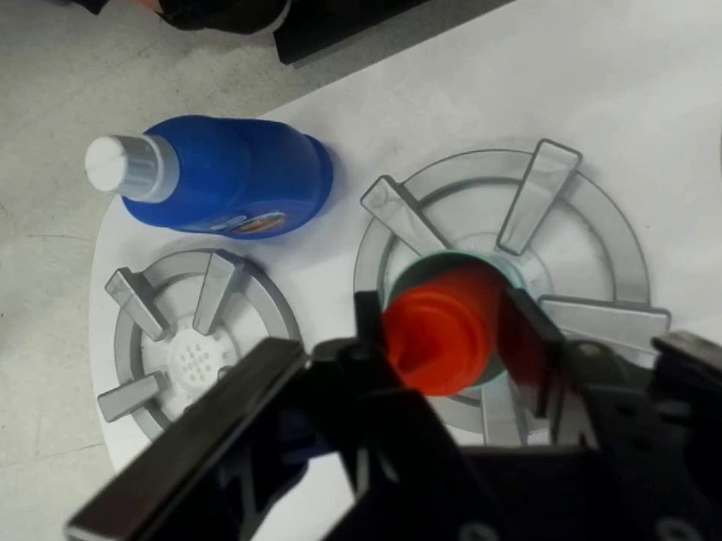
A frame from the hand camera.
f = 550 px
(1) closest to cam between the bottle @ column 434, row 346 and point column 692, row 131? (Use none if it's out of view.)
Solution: The bottle @ column 434, row 346.
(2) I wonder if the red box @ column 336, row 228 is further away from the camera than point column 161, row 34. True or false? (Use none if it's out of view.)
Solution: none
